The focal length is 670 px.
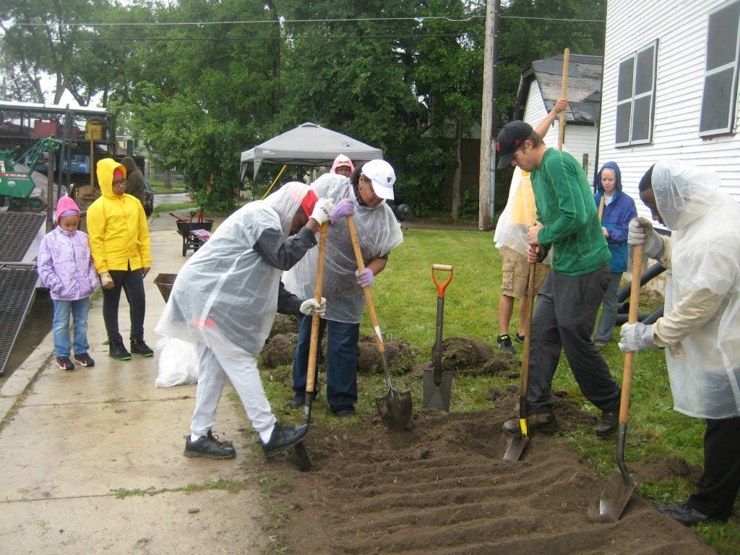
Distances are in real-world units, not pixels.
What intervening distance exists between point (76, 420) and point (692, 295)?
4.13 m

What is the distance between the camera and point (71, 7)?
39.8 metres

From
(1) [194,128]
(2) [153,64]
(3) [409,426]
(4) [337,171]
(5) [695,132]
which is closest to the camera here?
(3) [409,426]

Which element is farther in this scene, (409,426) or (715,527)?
(409,426)

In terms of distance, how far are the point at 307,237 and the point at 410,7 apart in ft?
71.0

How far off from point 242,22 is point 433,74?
812 cm

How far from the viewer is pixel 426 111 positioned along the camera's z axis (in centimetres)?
2394

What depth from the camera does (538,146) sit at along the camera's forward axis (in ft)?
14.0

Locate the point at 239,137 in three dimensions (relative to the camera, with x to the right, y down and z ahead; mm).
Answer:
(-4676, -5013, 23953)

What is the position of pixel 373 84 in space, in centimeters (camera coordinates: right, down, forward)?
(13, -631, 2188)

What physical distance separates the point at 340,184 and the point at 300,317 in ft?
3.45

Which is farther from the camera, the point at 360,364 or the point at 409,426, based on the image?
the point at 360,364

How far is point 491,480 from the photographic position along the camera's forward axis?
148 inches

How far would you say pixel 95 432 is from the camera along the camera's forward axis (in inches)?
182

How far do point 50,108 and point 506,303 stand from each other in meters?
13.5

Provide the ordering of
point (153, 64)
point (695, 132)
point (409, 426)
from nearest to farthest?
point (409, 426) < point (695, 132) < point (153, 64)

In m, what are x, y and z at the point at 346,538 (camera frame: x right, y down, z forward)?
(-0.11, 1.26, 3.22)

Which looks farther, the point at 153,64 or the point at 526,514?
the point at 153,64

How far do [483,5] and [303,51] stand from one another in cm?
656

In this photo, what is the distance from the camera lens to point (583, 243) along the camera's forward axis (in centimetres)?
424

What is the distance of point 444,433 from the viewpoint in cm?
446

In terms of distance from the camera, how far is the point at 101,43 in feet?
136

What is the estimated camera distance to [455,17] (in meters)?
23.0
